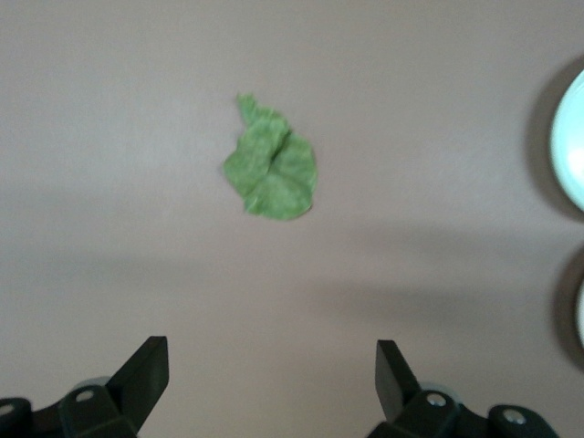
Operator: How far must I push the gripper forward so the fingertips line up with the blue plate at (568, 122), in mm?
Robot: 233 millimetres
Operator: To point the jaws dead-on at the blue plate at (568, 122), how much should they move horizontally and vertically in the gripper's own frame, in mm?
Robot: Right 309 millimetres and up 152 millimetres
